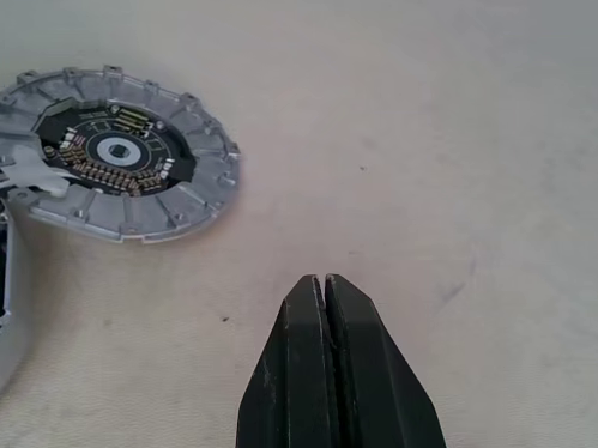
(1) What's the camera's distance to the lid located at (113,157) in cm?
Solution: About 16.3 cm
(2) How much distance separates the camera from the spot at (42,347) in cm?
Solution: About 13.4 cm
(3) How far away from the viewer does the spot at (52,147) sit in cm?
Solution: About 15.6 cm
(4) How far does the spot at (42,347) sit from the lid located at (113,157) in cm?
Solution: About 6.8 cm
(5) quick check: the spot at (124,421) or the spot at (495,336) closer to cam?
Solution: The spot at (124,421)
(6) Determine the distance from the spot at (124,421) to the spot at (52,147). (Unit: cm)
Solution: About 9.3 cm
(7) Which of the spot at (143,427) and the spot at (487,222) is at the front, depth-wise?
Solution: The spot at (143,427)
